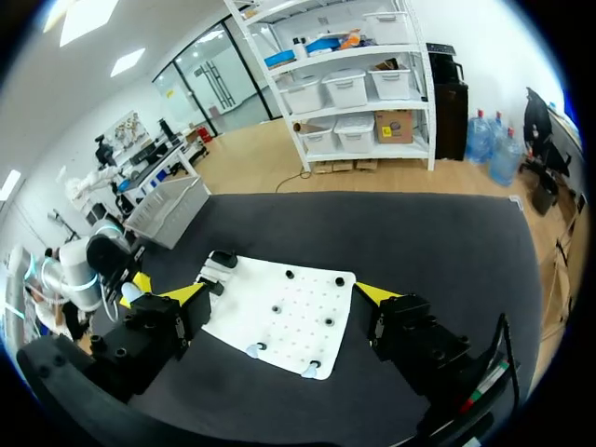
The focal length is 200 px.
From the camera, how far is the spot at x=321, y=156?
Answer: 1677 mm.
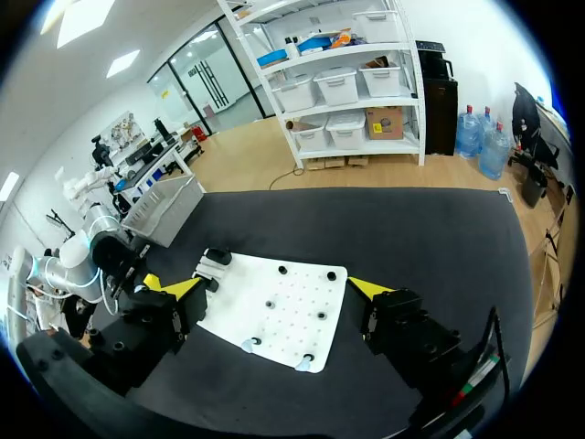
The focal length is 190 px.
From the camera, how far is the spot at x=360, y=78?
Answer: 1186 mm.
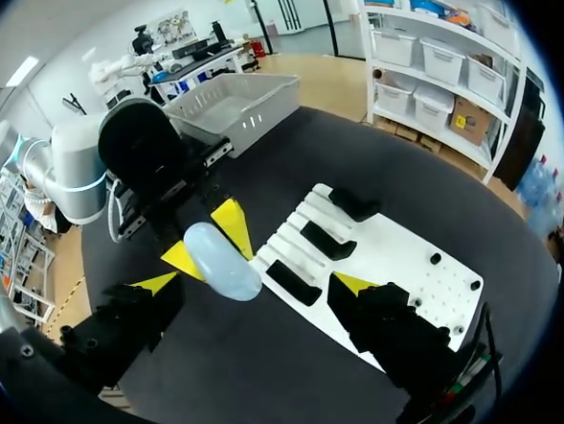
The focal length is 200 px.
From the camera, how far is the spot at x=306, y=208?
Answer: 274 mm.
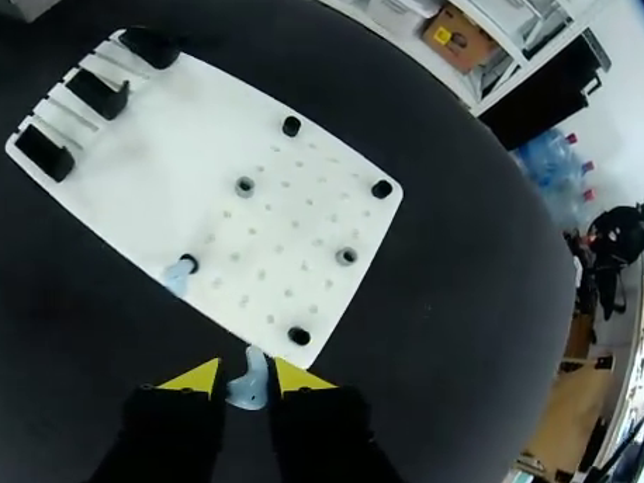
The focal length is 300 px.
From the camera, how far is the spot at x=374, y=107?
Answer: 248 mm.
